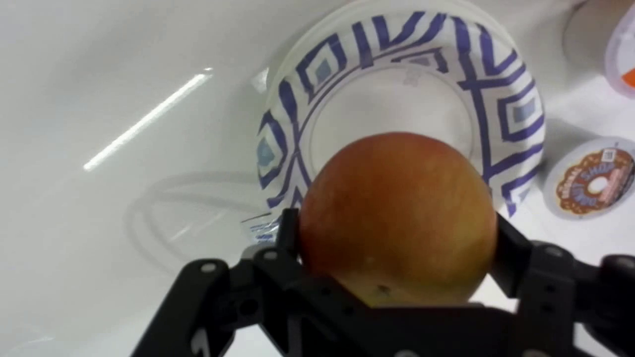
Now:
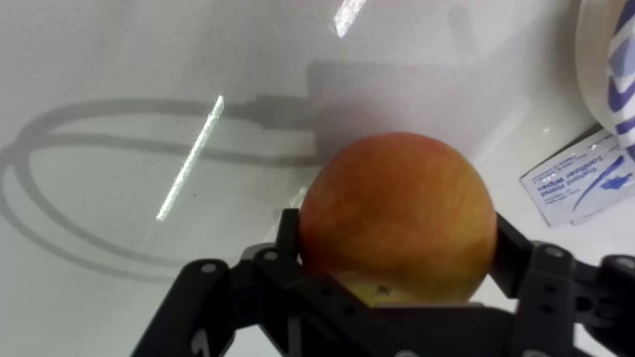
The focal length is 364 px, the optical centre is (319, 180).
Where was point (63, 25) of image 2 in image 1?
out of view
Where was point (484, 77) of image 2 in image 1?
[208, 128]
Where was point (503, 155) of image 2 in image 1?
[225, 195]
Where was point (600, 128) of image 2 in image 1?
hidden
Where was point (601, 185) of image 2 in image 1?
hidden
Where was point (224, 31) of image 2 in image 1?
out of view
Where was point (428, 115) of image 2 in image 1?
[162, 139]
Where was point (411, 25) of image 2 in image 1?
[149, 68]
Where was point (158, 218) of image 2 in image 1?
out of view
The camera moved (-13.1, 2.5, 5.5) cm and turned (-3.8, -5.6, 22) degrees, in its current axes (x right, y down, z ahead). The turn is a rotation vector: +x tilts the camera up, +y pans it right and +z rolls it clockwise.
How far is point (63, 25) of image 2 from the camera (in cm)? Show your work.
Same point in image 1: out of view, so can't triangulate
Estimated depth ≈ 13.6 cm
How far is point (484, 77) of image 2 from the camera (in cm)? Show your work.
Same point in image 1: (208, 128)
Lens distortion: small
Corrected for the turn = (208, 128) rotated by (3.8, 5.6, -22) degrees = (229, 143)
Parallax in x = 229 - 484 = -255 px
Pixels from centre = 229 - 319 = -90 px
Depth = (focal length × move right - pixels from centre × move ahead) / parallax = (364 × (-13.1) - (-90) × 5.5) / (-255) = (-4768.4 - (-495)) / (-255) = -4273.4 / (-255) = 16.8 cm
